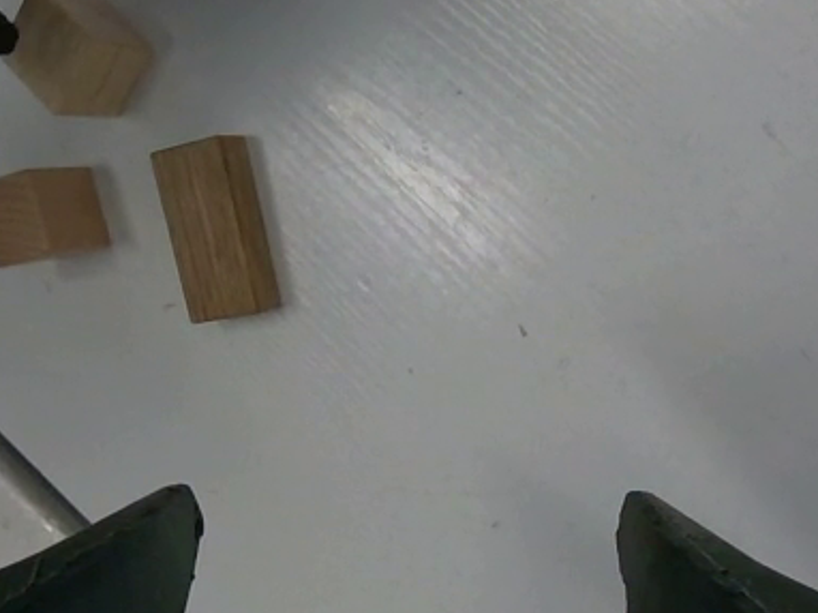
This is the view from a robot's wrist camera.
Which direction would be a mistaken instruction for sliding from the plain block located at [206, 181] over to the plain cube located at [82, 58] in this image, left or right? Right.
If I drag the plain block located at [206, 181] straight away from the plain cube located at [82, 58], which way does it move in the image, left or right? Right.
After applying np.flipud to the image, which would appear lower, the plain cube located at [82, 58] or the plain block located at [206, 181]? The plain cube.
